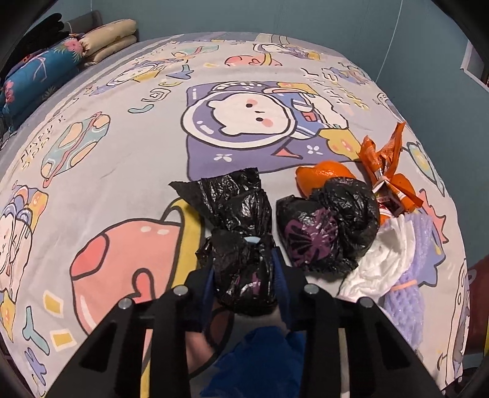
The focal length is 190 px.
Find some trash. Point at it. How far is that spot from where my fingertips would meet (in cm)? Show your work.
Where the fingertips would meet: pixel (244, 257), depth ~ 13.1 cm
Trash: pixel (233, 200), depth ~ 14.1 cm
Ahead = object depth - fingertip depth = 14.1 - 13.1 = 1.0 cm
Right of the fingertips ~ -0.8 cm
Down from the fingertips ~ -4.0 cm
Distance = sqrt(ahead**2 + right**2 + down**2) = sqrt(1.0**2 + (-0.8)**2 + (-4.0)**2) = 4.2 cm
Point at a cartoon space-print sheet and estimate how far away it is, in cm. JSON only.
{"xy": [92, 213], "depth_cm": 15.4}
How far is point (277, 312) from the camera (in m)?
0.122
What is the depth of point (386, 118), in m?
0.307
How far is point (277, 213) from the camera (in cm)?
14.0
